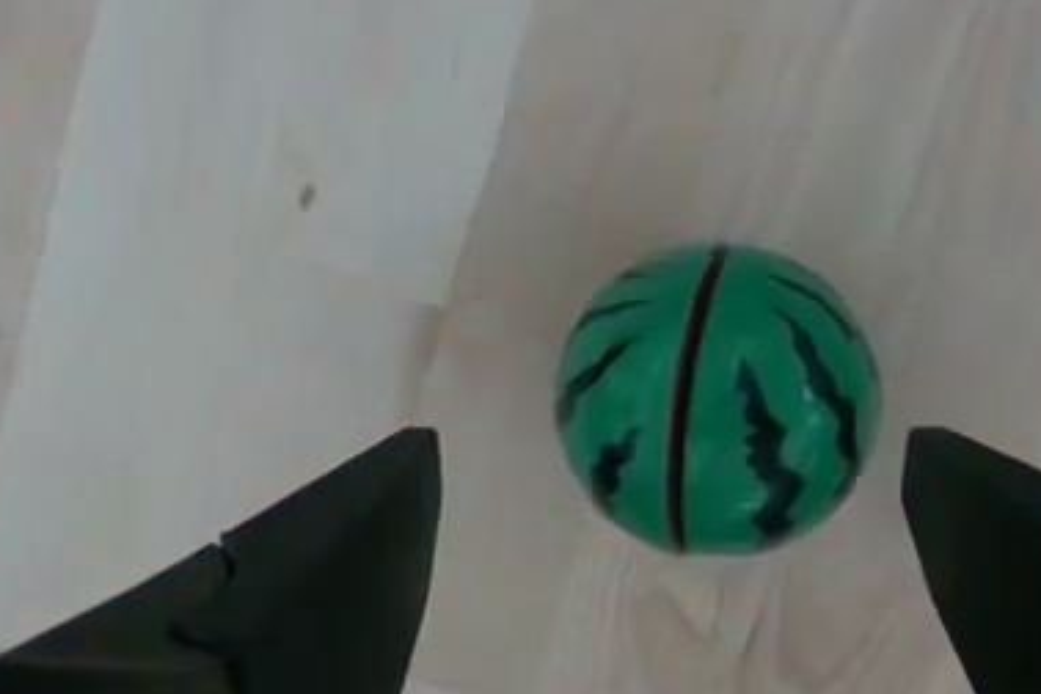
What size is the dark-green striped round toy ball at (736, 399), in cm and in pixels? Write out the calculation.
Real size ≈ 6.1 cm
Endpoints: (554, 399), (879, 399)
Size in the image = 879 − 554 = 325 px
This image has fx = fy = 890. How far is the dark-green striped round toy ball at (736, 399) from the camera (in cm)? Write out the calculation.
Depth = focal length × real size / size in the image = 890 × 6.1 / 325 = 16.7 cm
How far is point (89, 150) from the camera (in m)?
0.21
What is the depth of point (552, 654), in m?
0.22
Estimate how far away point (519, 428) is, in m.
0.22
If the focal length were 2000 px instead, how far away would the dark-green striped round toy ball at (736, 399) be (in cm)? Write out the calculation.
Depth = focal length × real size / size in the image = 2000 × 6.1 / 325 = 37.5 cm
